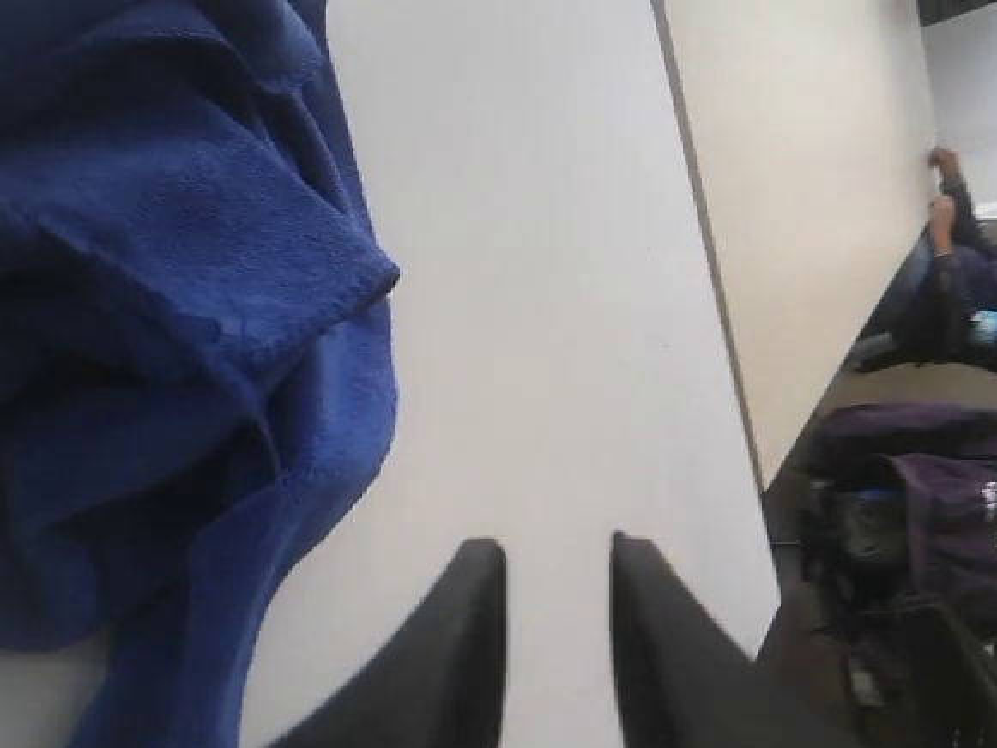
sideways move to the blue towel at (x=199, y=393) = left by 3.3 in
